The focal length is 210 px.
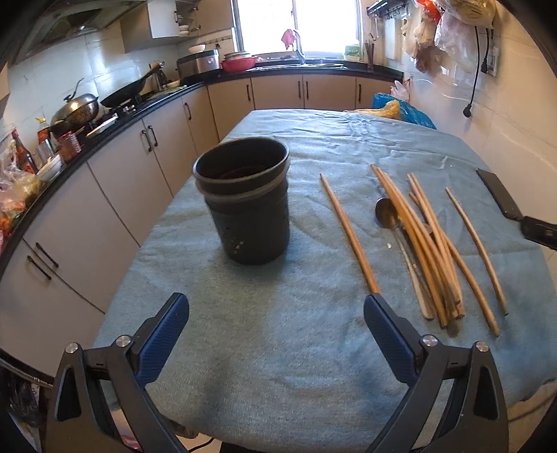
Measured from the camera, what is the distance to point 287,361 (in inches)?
5.71

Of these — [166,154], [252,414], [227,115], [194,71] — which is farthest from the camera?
[227,115]

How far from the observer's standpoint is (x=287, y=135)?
427 millimetres

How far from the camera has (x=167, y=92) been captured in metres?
1.050

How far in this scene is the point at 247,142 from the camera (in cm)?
19.3

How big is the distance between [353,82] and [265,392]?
160.0cm

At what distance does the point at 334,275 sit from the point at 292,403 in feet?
0.406

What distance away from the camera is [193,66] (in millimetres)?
1108

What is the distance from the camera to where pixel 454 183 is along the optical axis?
29.3 cm

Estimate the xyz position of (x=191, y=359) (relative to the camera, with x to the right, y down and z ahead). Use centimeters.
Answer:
(-7.1, 10.6, 14.7)

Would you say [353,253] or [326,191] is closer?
[353,253]

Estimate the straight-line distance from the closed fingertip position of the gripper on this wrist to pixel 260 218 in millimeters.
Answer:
63

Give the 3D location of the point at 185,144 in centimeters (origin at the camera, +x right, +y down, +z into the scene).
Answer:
(-59.5, -57.8, 121.6)

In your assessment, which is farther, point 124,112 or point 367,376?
point 124,112

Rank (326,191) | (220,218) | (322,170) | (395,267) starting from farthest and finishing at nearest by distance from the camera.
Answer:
(322,170) → (326,191) → (395,267) → (220,218)

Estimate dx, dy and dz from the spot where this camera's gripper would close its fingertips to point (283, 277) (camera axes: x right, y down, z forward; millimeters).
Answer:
(7, 7, 71)

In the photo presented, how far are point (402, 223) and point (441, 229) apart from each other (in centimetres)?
6.1

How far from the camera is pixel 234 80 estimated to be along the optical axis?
1243mm

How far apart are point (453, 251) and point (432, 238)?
0.034 m

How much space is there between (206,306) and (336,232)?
158 mm

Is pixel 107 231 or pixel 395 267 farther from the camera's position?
pixel 107 231

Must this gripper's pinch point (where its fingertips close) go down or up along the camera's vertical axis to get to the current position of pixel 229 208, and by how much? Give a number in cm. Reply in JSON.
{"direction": "up", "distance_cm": 5.3}

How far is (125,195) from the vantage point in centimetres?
79.5

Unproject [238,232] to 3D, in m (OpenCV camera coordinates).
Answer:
(-0.032, 0.000, 0.180)

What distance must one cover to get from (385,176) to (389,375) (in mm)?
259

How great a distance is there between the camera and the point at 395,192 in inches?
9.89

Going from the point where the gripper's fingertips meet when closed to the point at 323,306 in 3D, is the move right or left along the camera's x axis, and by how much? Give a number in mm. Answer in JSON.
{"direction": "right", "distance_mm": 42}
